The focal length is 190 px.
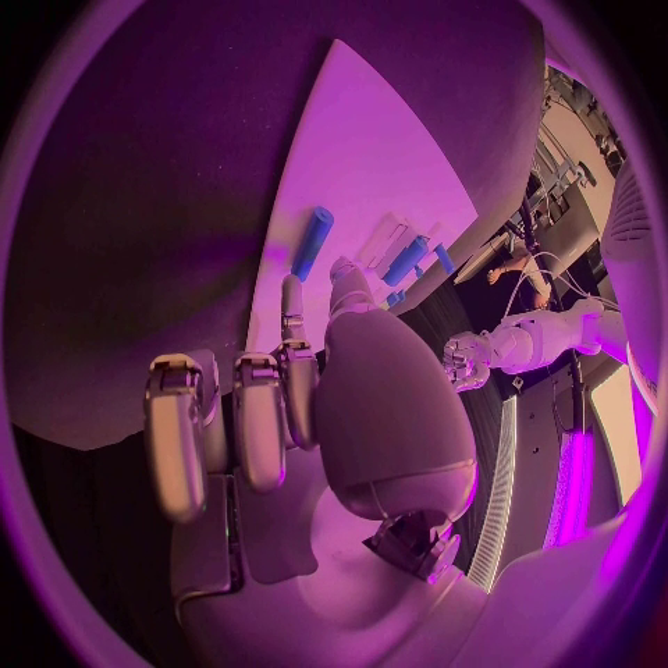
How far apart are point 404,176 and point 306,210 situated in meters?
0.087

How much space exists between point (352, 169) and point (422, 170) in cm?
7.7

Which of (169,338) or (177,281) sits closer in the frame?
(177,281)

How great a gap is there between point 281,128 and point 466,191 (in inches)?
10.12

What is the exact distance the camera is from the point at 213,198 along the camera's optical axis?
77mm

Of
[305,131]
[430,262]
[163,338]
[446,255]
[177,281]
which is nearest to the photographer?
[305,131]

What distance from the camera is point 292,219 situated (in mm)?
111

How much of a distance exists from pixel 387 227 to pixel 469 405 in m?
2.053

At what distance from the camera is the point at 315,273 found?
176 millimetres

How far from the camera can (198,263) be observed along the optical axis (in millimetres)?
100

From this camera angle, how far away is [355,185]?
0.374ft

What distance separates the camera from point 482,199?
0.763 feet

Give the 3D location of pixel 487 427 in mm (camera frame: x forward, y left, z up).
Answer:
(1669, -1924, -921)

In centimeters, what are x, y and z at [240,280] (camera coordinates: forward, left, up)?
(13.5, 7.0, 3.3)

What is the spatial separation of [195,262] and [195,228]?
22 millimetres

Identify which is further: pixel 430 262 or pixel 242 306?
pixel 430 262

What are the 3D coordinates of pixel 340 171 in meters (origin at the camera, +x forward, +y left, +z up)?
(0.099, -0.007, 0.080)

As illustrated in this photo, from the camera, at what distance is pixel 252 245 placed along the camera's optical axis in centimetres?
11.6

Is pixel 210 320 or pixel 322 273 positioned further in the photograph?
pixel 322 273

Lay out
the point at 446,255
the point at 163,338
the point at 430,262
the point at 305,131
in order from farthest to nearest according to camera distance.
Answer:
the point at 430,262, the point at 446,255, the point at 163,338, the point at 305,131

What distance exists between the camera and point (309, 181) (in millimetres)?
95

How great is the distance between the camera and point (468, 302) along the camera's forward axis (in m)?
2.256

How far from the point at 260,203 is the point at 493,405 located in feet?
10.390
